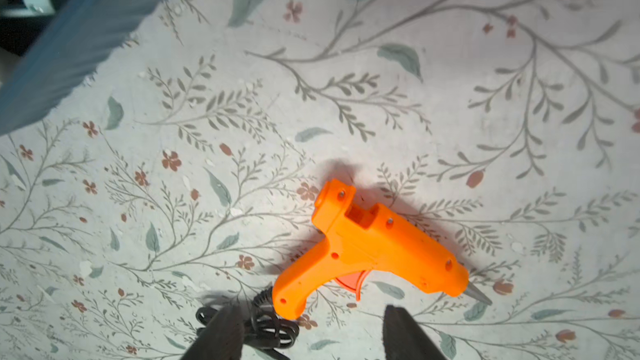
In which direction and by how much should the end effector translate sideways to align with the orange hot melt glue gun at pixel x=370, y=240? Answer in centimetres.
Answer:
Right 3.5 cm.
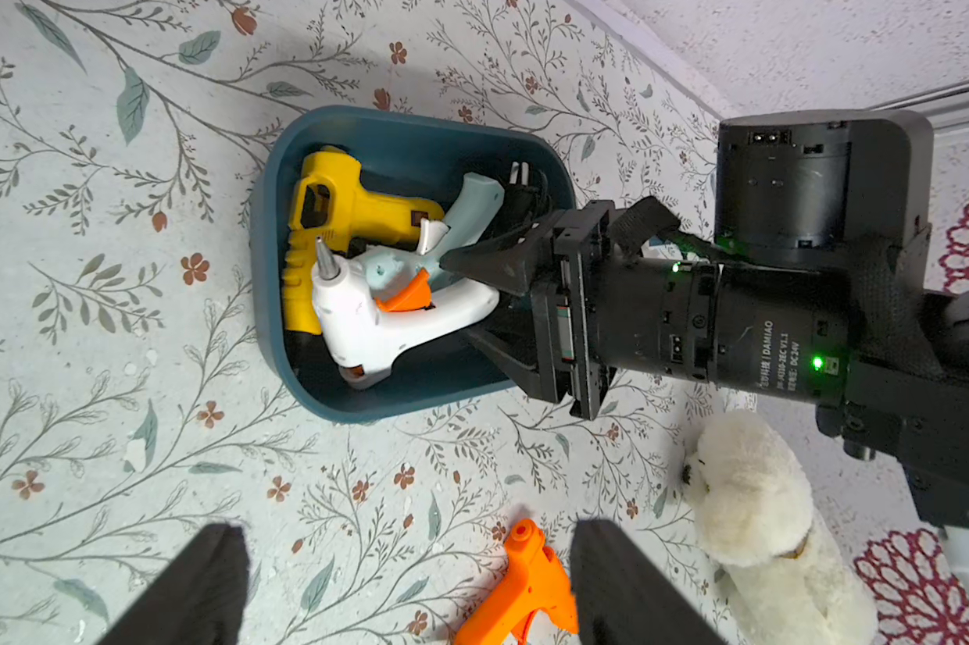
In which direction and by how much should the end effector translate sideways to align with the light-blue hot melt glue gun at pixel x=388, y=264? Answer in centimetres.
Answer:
Left 1.9 cm.
